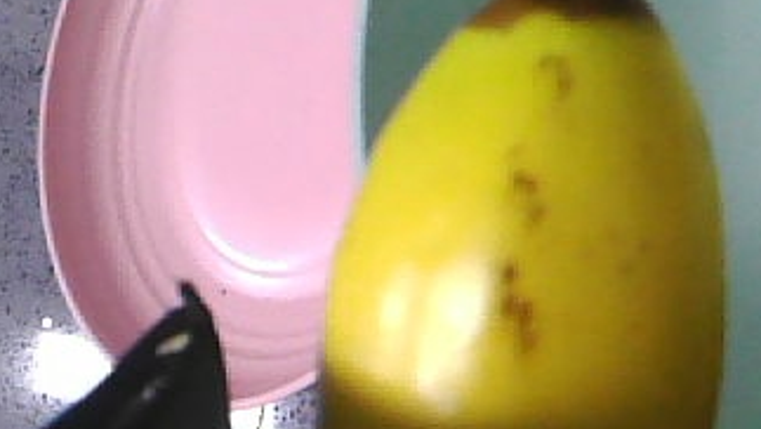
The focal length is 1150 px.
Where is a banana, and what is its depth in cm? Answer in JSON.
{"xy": [526, 331], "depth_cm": 9.2}
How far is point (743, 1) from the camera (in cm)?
25.6
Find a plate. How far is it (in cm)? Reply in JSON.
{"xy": [201, 126], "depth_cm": 39.2}
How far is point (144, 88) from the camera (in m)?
0.41
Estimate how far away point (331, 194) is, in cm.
34.6
